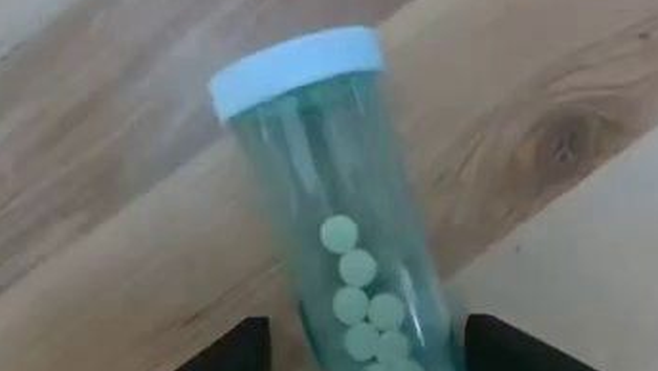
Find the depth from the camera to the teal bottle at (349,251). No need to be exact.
10 cm
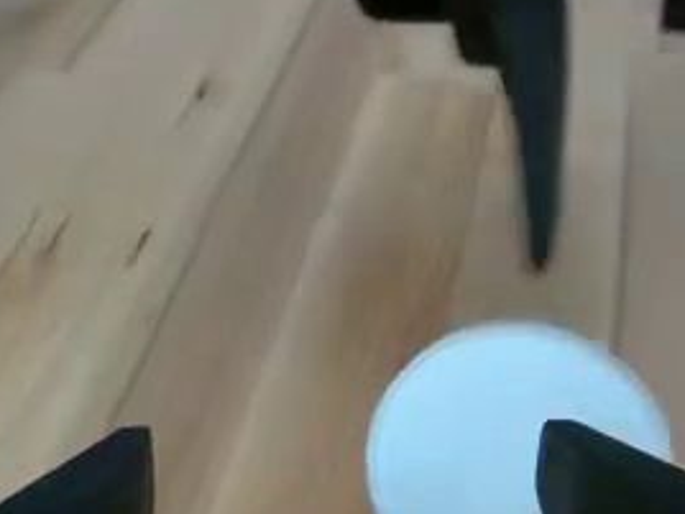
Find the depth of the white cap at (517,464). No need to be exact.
13 cm
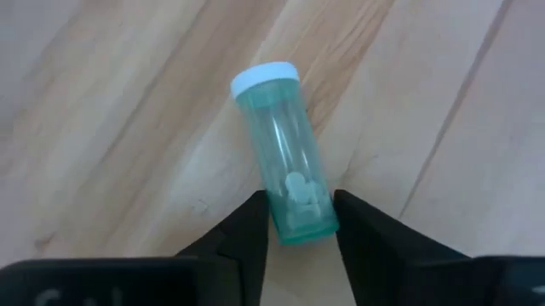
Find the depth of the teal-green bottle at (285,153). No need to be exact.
10 cm
